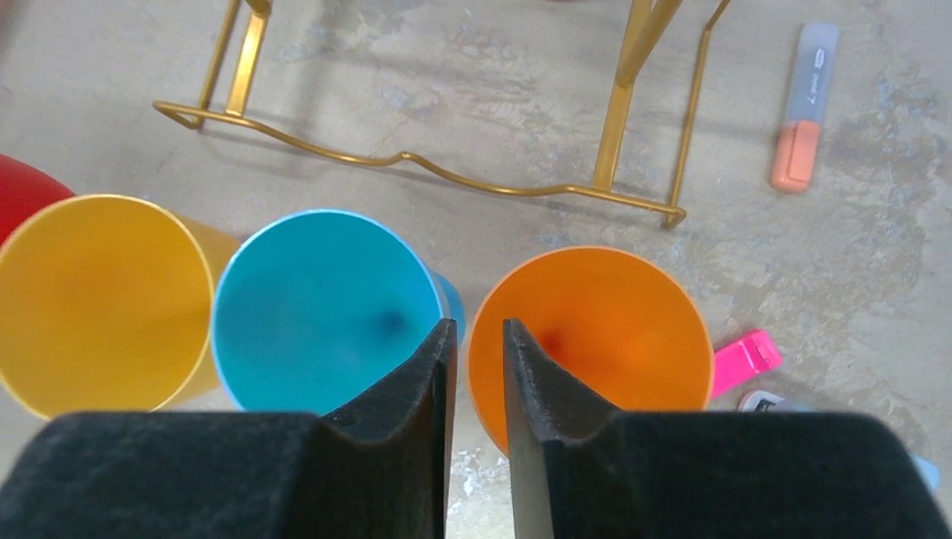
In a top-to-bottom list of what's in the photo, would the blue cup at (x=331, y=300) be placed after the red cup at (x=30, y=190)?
Yes
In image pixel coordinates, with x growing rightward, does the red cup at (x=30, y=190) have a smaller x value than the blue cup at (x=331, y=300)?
Yes
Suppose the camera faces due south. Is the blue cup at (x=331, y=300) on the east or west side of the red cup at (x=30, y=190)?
West
